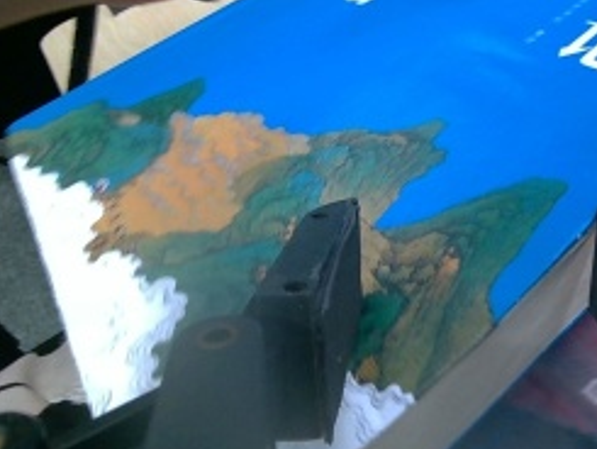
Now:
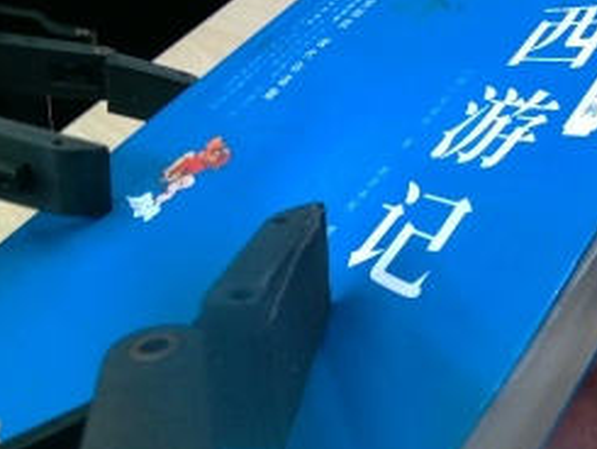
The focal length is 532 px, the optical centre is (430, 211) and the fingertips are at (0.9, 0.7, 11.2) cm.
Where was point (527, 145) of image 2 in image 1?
out of view
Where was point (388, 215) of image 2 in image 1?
[593, 28]
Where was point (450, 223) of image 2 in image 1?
out of view
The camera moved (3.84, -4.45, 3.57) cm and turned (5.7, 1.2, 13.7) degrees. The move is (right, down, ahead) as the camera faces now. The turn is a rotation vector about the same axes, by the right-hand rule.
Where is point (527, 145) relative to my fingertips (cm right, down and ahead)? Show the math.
In image 1: out of view, so can't triangulate
Depth by eye ≈ 11.2 cm
Right of the camera = (x − centre x) × depth ÷ focal length = (527 − 430) × 11.2 ÷ 532 = 2.0 cm
Down from the camera = (y − centre y) × depth ÷ focal length = (145 − 211) × 11.2 ÷ 532 = -1.4 cm
Offset = (right, down, depth) − fingertips = (2.0, -1.4, 11.2) − (0.9, 0.7, 11.2) = (1.1, -2.1, 0.0) cm
Is that point where the fingertips would close? no
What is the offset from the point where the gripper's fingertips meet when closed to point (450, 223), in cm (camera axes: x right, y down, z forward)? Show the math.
In image 1: out of view, so can't triangulate
Depth by eye ≈ 9.5 cm
Right of the camera = (x − centre x) × depth ÷ focal length = (450 − 430) × 9.5 ÷ 532 = 0.4 cm
Down from the camera = (y − centre y) × depth ÷ focal length = (223 − 211) × 9.5 ÷ 532 = 0.2 cm
Offset = (right, down, depth) − fingertips = (0.4, 0.2, 9.5) − (0.9, 0.7, 11.2) = (-0.5, -0.5, -1.7) cm
Is that point where the fingertips would close? yes
